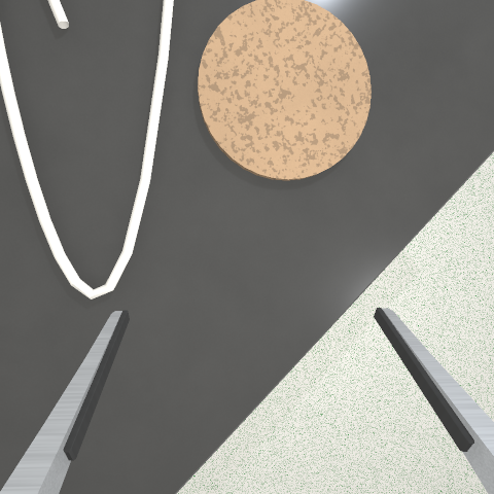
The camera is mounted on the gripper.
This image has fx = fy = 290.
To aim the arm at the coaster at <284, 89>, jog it 0.9 inches to the right and 2.5 inches up.
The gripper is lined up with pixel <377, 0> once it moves 3.0 inches to the right and 4.1 inches up.
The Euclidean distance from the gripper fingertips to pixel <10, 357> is 5.3 inches.
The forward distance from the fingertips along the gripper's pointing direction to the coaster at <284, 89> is 4.0 inches.
